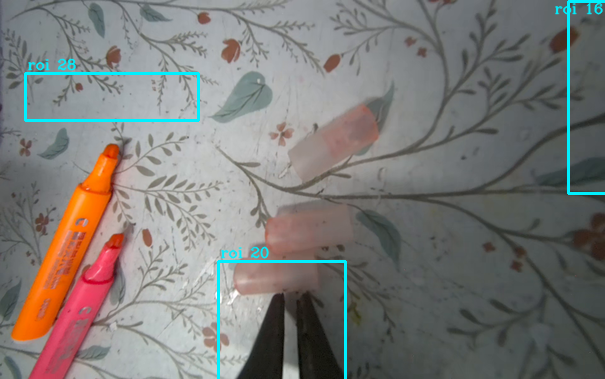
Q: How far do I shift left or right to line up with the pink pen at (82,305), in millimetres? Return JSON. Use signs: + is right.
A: {"right_mm": -113}
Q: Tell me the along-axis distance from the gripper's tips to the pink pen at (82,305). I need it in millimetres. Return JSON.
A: {"answer_mm": 11}
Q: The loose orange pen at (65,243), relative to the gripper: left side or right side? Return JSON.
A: {"answer": "left"}
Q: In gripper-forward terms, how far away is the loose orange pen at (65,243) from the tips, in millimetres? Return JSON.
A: {"answer_mm": 26}
